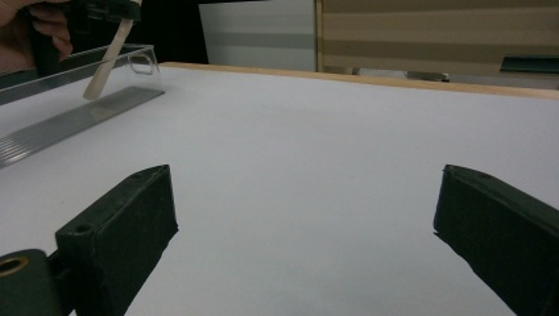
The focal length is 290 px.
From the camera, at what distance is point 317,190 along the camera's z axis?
0.232 metres

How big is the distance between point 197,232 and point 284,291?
0.079m

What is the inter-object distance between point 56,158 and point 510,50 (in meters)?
1.489

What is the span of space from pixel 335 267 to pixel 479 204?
0.113 meters

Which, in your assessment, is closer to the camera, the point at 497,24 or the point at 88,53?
the point at 88,53

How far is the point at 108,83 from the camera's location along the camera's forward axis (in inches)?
15.17

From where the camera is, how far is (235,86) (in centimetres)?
46.2

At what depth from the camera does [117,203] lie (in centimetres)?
6.7

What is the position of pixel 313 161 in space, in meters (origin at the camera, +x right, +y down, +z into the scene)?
(0.032, 0.003, 0.267)

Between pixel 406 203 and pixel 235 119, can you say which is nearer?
pixel 406 203

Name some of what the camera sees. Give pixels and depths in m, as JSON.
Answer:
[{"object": "tray", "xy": [81, 111], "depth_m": 0.364}]

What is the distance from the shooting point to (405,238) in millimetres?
185

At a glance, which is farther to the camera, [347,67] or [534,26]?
[347,67]

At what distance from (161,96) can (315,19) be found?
119.5 cm

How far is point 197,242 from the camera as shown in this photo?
197mm

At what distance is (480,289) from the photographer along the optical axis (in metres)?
0.152

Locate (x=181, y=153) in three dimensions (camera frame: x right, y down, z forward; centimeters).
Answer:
(-10.2, -0.4, 29.9)

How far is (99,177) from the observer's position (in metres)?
0.274
